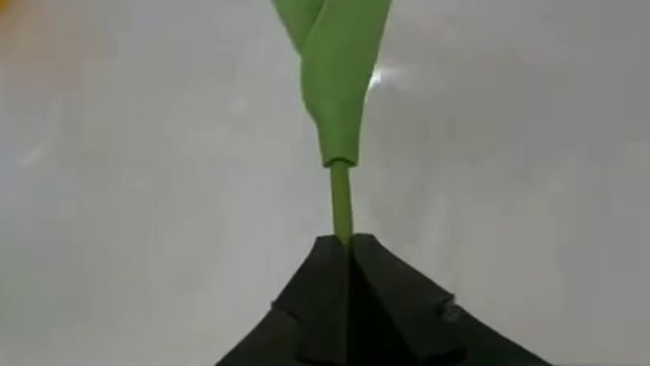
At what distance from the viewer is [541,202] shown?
0.230m

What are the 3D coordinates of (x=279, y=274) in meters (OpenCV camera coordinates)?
(-0.021, 0.042, 0.241)

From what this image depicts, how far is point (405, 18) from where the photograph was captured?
275 mm

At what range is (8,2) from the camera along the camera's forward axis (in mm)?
340

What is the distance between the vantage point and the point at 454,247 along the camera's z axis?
0.230 meters

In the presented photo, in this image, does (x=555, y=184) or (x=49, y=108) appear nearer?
(x=555, y=184)

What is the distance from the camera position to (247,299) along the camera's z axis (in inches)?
9.43

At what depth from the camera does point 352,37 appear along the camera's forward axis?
4.80 inches

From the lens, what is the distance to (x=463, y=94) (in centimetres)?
25.5

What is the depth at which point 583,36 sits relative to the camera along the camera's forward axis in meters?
0.253

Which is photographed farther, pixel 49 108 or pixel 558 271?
pixel 49 108

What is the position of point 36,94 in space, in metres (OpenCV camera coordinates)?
(-0.177, -0.054, 0.308)

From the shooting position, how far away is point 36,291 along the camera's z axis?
0.261 m

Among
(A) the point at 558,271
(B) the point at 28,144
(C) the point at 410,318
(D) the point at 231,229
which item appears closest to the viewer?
(C) the point at 410,318

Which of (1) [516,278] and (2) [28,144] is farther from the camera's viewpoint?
(2) [28,144]

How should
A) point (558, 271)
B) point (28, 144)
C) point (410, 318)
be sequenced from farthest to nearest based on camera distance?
1. point (28, 144)
2. point (558, 271)
3. point (410, 318)

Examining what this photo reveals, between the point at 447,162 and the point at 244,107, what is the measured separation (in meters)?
0.108

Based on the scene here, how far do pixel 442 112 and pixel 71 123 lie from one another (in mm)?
207

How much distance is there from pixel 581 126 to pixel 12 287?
0.291 metres

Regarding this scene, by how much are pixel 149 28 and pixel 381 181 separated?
0.566ft

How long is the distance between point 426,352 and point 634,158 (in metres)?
0.207

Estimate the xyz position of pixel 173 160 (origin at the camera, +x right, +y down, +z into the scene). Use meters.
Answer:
(-0.081, -0.012, 0.273)

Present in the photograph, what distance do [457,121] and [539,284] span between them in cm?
8.1
